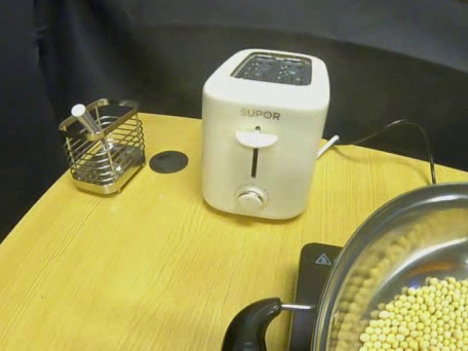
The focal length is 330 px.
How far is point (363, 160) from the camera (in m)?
0.499
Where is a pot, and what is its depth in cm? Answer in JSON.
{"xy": [463, 229], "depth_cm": 21.9}
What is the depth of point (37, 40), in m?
0.395
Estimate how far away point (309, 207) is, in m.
0.391
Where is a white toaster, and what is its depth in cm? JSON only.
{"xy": [267, 88], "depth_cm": 26.6}
